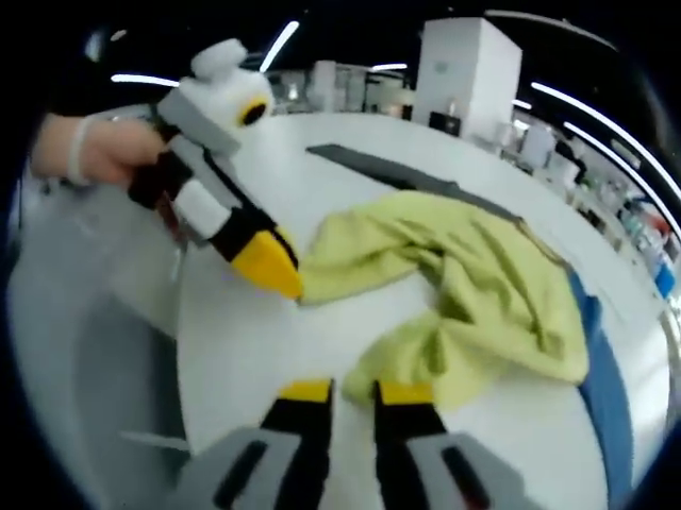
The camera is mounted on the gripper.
- the point at (487, 124) to the point at (217, 225) straight line (inches): 126.4
- the point at (285, 362) camera distance (inches): 5.1
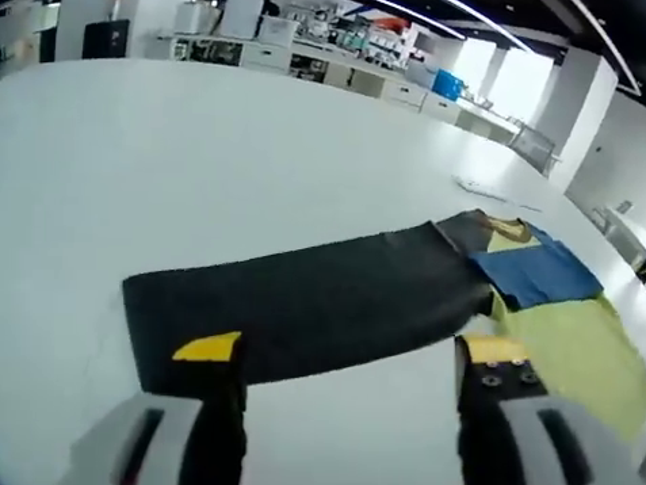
- the point at (374, 407) to the point at (589, 241) straight line (inches): 30.8
- the point at (329, 378) camera distance (inches): 6.6
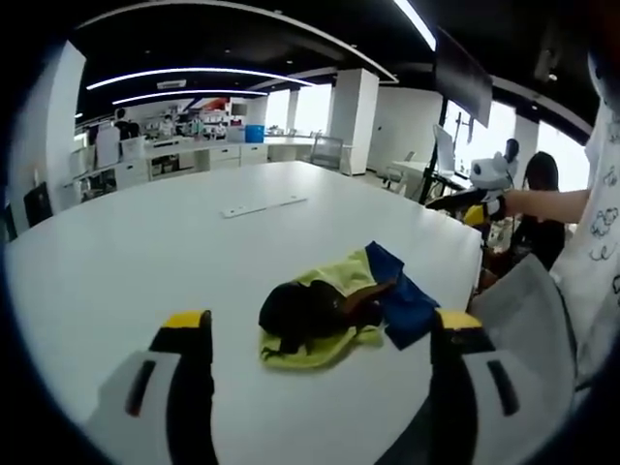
- the point at (246, 328) to the point at (308, 363) straight line (inches): 3.8
- the point at (329, 186) camera distance (inches): 34.6
